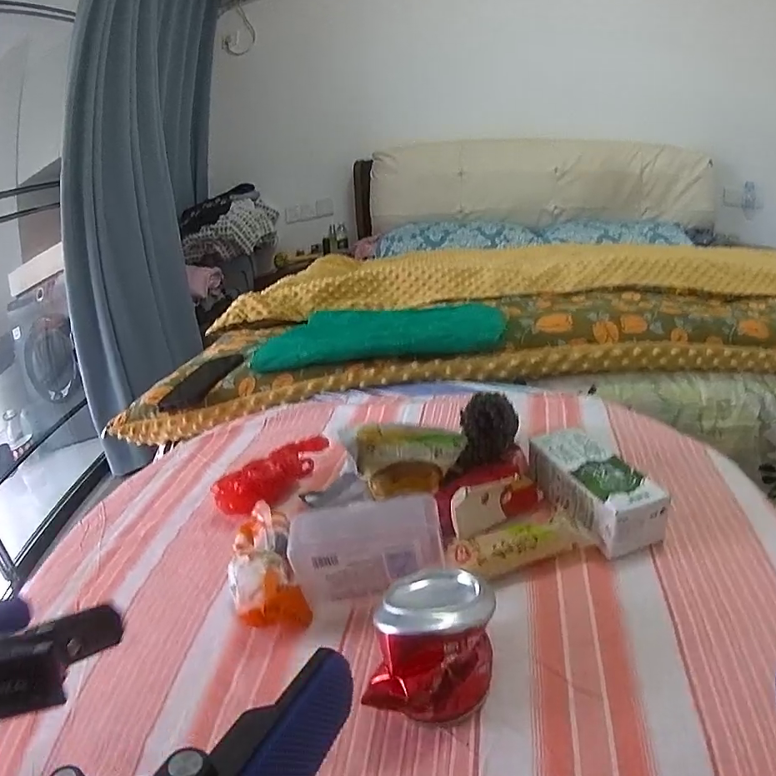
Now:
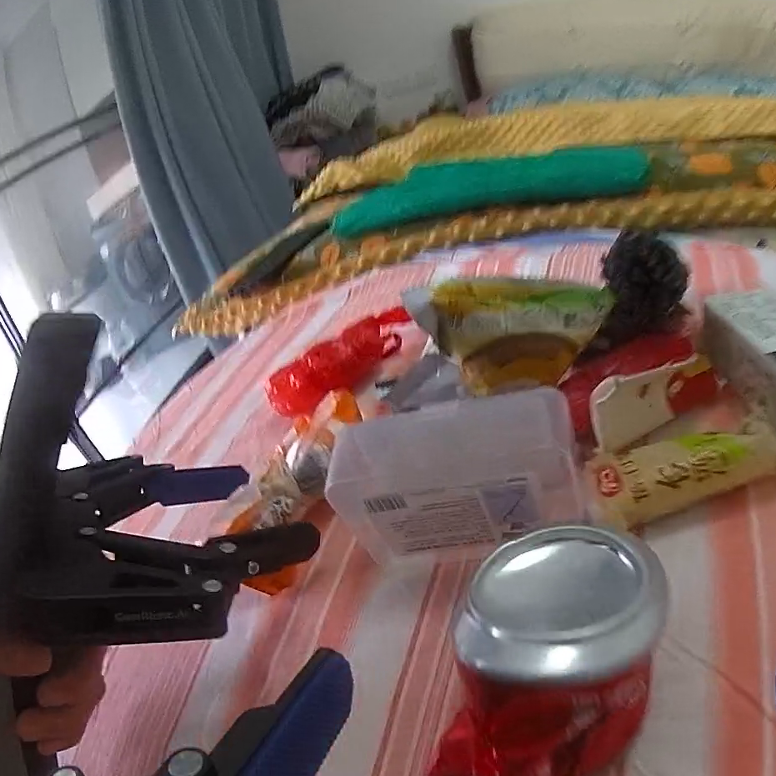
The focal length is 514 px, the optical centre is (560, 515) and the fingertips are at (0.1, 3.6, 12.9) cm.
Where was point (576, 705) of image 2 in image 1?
[446, 649]
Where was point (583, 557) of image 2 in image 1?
[447, 583]
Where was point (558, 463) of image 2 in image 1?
[432, 539]
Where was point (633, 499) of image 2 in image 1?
[477, 564]
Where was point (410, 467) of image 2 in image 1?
[340, 538]
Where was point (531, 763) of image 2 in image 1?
[421, 689]
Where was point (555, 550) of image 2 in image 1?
[431, 581]
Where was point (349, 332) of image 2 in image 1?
[276, 454]
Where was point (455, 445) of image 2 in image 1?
[368, 526]
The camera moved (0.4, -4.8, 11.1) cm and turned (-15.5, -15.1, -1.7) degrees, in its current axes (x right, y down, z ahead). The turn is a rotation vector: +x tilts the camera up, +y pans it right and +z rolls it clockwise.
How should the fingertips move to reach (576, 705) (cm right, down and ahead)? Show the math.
In image 1: (446, 649)
Lens distortion: small
Without the rotation = (446, 649) rotated by (15.5, 15.1, 1.7) degrees = (584, 504)
Shift in y = 504 - 705 = -201 px
Pixels from centre = 504 - 515 = -11 px
Depth = (focal length * move down - pixels from centre * move ahead) / shift = (514 * (-4.8) - (-11) * 11.1) / (-201) = (-2467.2 - (-122.1)) / (-201) = -2345.1 / (-201) = 11.7 cm
Right of the camera ≈ 0.4 cm
Down from the camera ≈ 4.6 cm
From the fingertips = (right, down, depth) - fingertips = (0.4, 4.6, 11.7) - (0.1, 3.6, 12.9) = (0.3, 1.0, -1.2) cm
Would closing now pinch that exact spot? yes
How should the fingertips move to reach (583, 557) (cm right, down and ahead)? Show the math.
In image 1: (447, 583)
Lens distortion: small
Without the rotation = (447, 583) rotated by (15.5, 15.1, 1.7) degrees = (585, 441)
Shift in y = 441 - 557 = -116 px
Pixels from centre = 441 - 515 = -74 px
Depth = (focal length * move down - pixels from centre * move ahead) / shift = (514 * (-4.8) - (-74) * 11.1) / (-116) = (-2467.2 - (-821.4)) / (-116) = -1645.8 / (-116) = 14.2 cm
Right of the camera = (x - centre x) * depth / focal length = (583 - 560) * 14.2 / 514 = 0.6 cm
Down from the camera = (y - centre y) * depth / focal length = (557 - 515) * 14.2 / 514 = 1.2 cm
From the fingertips = (right, down, depth) - fingertips = (0.6, 1.2, 14.2) - (0.1, 3.6, 12.9) = (0.5, -2.4, 1.3) cm
Would closing now pinch that exact spot? no
